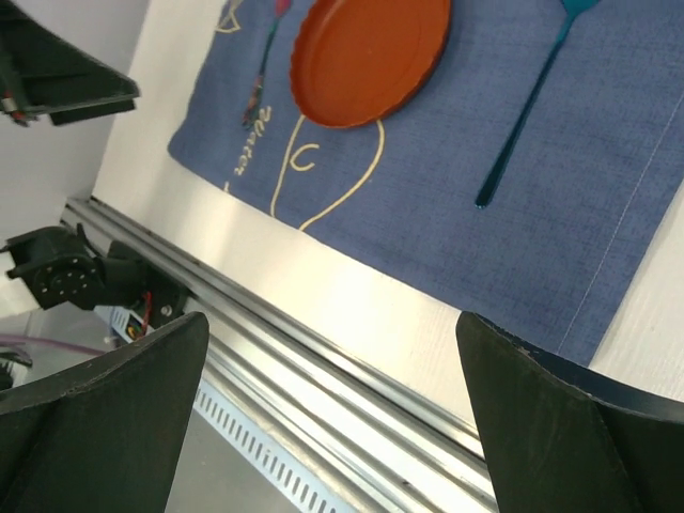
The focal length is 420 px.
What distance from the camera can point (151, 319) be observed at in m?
0.55

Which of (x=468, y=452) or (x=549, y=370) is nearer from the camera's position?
(x=549, y=370)

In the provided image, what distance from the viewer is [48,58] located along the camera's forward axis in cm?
30.9

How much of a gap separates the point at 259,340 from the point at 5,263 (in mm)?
275

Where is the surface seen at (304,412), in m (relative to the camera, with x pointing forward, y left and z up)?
(0.401, 0.036, -0.145)

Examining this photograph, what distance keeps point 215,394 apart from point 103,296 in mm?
185

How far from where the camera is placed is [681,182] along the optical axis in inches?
10.18

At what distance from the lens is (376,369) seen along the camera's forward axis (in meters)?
0.36

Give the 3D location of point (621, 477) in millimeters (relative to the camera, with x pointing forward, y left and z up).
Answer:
(64, -44, -34)

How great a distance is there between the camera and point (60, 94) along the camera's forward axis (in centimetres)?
31.6

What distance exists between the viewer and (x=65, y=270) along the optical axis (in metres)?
0.45

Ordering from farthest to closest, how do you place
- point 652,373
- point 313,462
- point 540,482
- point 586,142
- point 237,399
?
1. point 237,399
2. point 313,462
3. point 586,142
4. point 652,373
5. point 540,482

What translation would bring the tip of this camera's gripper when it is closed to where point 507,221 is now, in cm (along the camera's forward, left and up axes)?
(16.5, -12.8, 4.9)

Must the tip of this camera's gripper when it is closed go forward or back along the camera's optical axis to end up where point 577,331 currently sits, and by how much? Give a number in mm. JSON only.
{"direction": "forward", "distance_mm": 129}

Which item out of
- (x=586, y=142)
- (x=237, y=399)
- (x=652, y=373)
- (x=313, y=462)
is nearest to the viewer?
(x=652, y=373)

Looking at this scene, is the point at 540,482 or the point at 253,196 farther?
the point at 253,196

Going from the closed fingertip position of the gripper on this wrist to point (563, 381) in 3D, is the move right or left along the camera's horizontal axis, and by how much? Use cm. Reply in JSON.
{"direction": "right", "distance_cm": 5.0}

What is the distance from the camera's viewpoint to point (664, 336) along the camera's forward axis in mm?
256

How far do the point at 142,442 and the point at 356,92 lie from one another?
37.4 centimetres

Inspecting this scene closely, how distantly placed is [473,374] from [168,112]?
1.965 feet

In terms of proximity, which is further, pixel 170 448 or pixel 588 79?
pixel 588 79

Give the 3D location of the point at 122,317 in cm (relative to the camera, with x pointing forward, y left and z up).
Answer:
(59.9, 31.6, -8.3)

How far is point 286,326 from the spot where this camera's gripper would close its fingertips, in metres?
0.29

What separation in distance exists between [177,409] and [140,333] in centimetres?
50.2

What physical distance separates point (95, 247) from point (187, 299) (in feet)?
0.84

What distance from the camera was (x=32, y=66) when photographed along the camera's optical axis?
0.30 m

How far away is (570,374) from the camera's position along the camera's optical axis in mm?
90
